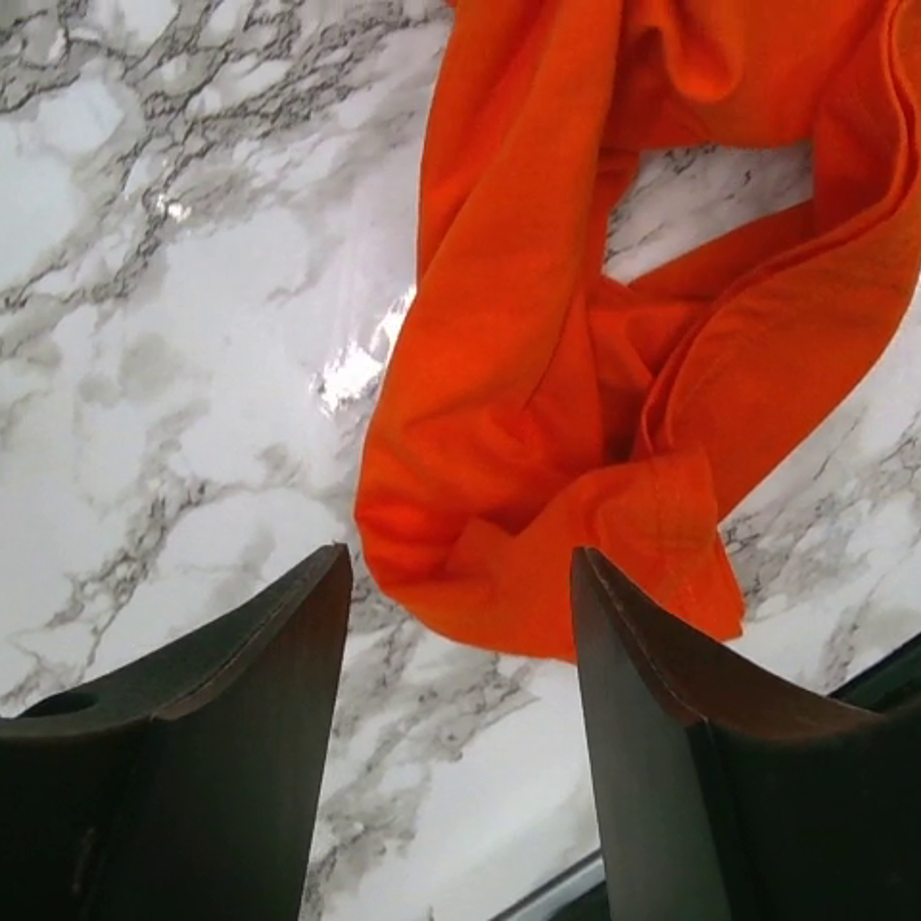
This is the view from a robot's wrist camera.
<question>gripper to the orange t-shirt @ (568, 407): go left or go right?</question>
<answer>right</answer>
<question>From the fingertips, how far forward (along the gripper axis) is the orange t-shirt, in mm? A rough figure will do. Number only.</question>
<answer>93</answer>
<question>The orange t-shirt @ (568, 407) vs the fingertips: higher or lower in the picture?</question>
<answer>higher</answer>
